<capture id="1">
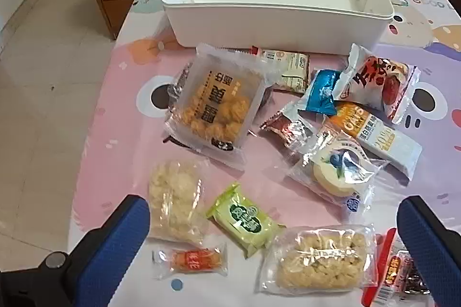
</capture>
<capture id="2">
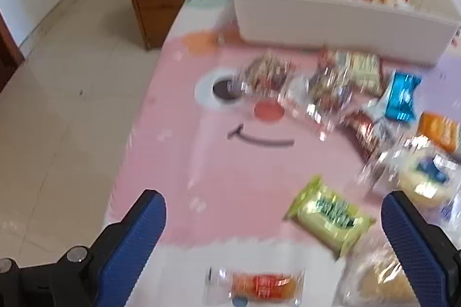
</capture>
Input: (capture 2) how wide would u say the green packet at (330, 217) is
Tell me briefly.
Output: The real width of the green packet at (330, 217) is roughly 4.2 centimeters.
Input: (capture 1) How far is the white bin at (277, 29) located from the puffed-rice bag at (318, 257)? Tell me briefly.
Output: The white bin at (277, 29) and the puffed-rice bag at (318, 257) are 27.8 centimeters apart.
